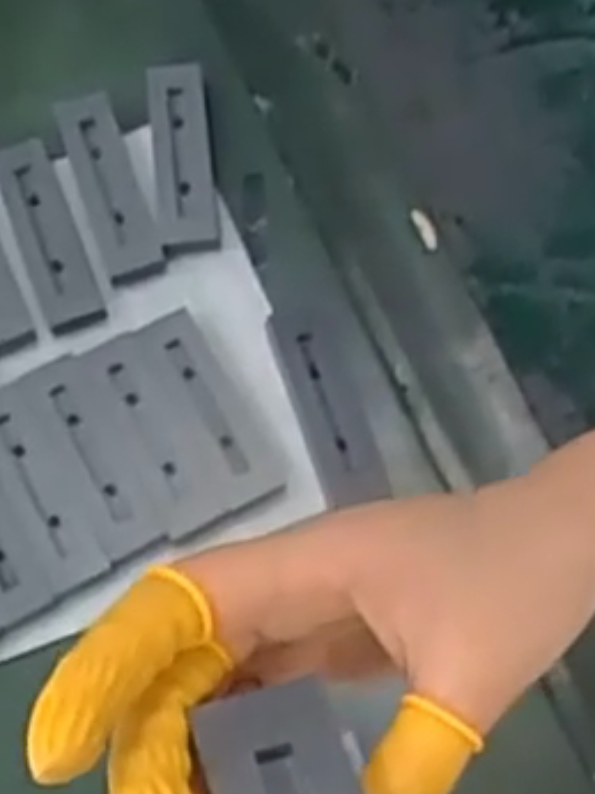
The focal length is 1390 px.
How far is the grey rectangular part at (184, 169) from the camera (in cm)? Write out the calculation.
Edge pixels: (172, 64), (189, 252)
Actual size ≈ 9.8 cm
Size in pixels = √((189 - 172)² + (252 - 64)²) = 189 px
Depth = focal length · actual size / size in pixels = 1390 · 9.8 / 189 = 72.1 cm
